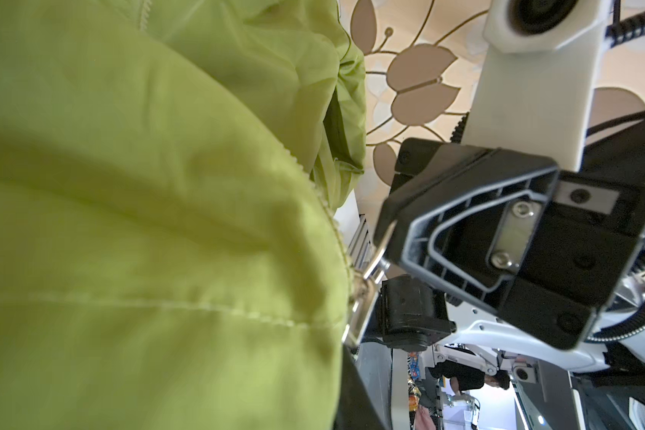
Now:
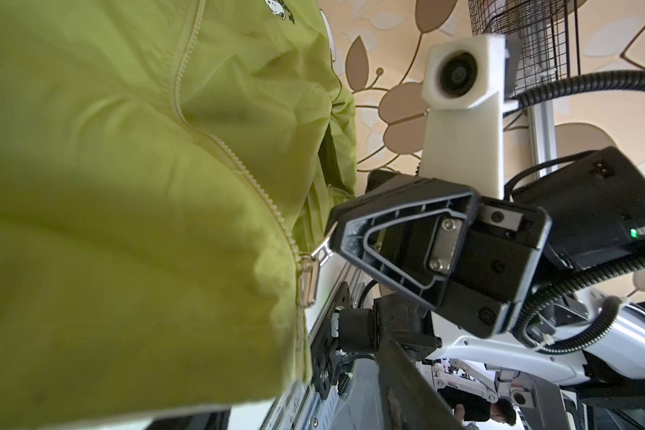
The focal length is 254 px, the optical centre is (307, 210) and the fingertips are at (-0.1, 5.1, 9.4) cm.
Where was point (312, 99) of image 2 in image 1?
[318, 55]
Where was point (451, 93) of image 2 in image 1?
[528, 29]
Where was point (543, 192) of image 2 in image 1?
[610, 156]
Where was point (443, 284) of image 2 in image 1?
[509, 284]
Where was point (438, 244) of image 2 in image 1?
[505, 234]
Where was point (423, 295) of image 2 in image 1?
[485, 299]
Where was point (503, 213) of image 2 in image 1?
[589, 192]
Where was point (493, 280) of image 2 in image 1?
[574, 277]
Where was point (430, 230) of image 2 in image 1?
[497, 217]
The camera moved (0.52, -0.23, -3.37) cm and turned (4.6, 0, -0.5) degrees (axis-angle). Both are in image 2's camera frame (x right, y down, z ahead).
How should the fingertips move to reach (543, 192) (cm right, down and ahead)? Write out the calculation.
Match in image 1: (610, 156)
Lens distortion: small
Without the rotation = (610, 156) rotated by (-4.6, 0, 0.5) degrees = (606, 180)
Disparity in x = 606 - 543 = 63 px
Pixels from centre = 606 - 307 = 299 px
Depth = (focal length · move right - pixels from centre · move ahead) / disparity = (254 · 0.52 - 299 · (-3.37)) / 63 = (132.08 - (-1007.63)) / 63 = 1139.71 / 63 = 18.1 cm
Right of the camera = (x - centre x) · depth / focal length = (543 - 307) · 18.1 / 254 = 16.8 cm
Down from the camera = (y - centre y) · depth / focal length = (192 - 210) · 18.1 / 254 = -1.3 cm
From the fingertips = (right, down, depth) - fingertips = (16.8, -1.3, 18.1) - (-0.1, 5.1, 9.4) = (16.9, -6.4, 8.7) cm
Between the fingers? no
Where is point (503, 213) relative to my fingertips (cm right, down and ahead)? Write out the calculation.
Match in image 1: (589, 192)
Lens distortion: small
Without the rotation = (589, 192) rotated by (-4.6, 0, 0.5) degrees = (588, 215)
Disparity in x = 588 - 503 = 85 px
Pixels from centre = 588 - 307 = 281 px
Depth = (focal length · move right - pixels from centre · move ahead) / disparity = (254 · 0.52 - 281 · (-3.37)) / 85 = (132.08 - (-946.97)) / 85 = 1079.05 / 85 = 12.7 cm
Right of the camera = (x - centre x) · depth / focal length = (503 - 307) · 12.7 / 254 = 9.8 cm
Down from the camera = (y - centre y) · depth / focal length = (213 - 210) · 12.7 / 254 = 0.1 cm
From the fingertips = (right, down, depth) - fingertips = (9.8, 0.1, 12.7) - (-0.1, 5.1, 9.4) = (9.9, -5.0, 3.3) cm
Between the fingers? no
